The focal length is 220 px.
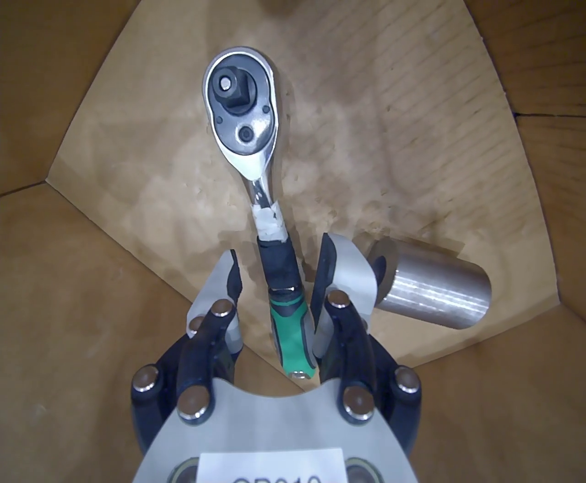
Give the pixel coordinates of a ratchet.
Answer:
[240,114]

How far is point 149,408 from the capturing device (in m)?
0.065

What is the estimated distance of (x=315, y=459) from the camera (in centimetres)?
5.1

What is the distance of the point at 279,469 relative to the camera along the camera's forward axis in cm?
5.0

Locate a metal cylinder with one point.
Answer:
[435,288]

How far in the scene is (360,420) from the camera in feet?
0.186
